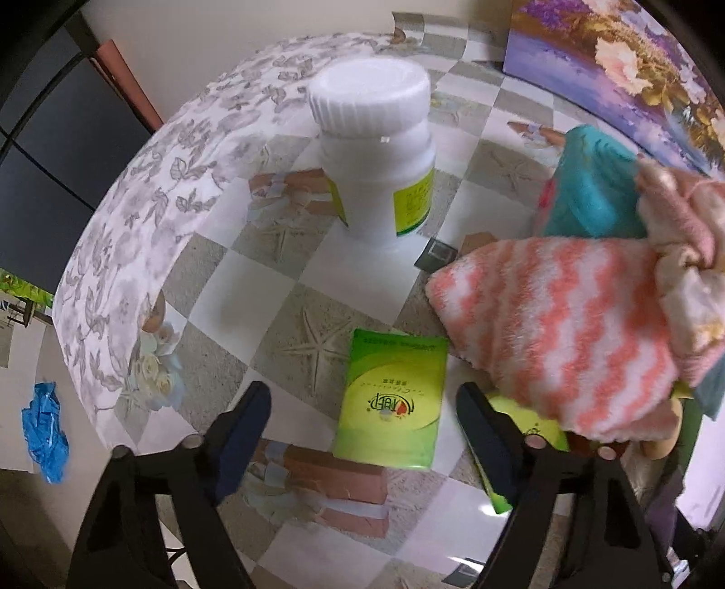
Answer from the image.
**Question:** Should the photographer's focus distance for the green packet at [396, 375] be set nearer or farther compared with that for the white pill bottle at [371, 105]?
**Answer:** Farther

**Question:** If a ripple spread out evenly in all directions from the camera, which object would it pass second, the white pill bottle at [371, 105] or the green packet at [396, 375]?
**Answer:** The green packet

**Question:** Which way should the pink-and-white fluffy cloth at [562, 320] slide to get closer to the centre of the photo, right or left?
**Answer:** Left

